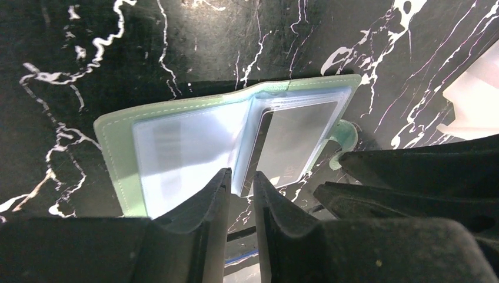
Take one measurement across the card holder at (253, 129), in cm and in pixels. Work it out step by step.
Real size ~ 15.4 cm
Edges: (109, 170), (339, 118)
Size in pixels = sqrt((339 - 109)**2 + (170 - 118)**2) = 236 px
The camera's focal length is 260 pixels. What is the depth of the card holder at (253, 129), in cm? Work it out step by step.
Distance from the camera = focal length * real size / size in pixels = 260 * 15.4 / 236 = 17.0 cm
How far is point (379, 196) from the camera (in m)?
0.128
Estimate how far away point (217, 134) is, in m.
0.153
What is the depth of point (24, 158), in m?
0.116
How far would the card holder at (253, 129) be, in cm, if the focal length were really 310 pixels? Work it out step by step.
Distance from the camera = focal length * real size / size in pixels = 310 * 15.4 / 236 = 20.2 cm
